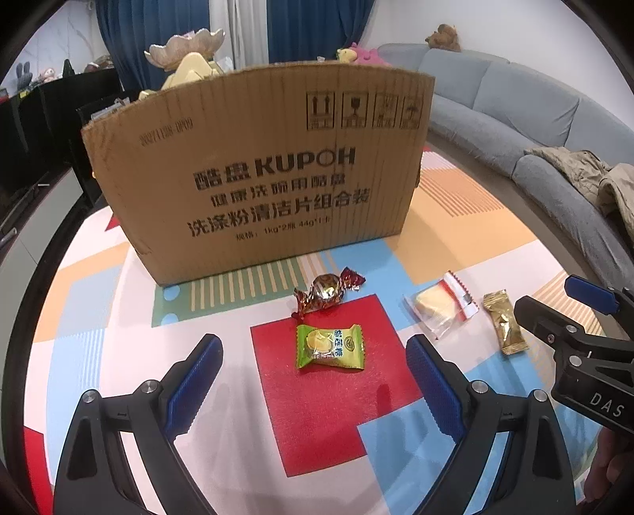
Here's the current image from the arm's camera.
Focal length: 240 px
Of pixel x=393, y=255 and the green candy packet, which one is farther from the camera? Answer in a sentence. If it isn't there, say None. Pixel x=393, y=255 is deeper.
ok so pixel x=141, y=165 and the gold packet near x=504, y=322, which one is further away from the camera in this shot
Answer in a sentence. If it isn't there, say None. The gold packet near x=504, y=322 is more distant.
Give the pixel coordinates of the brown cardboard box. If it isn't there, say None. x=262, y=166
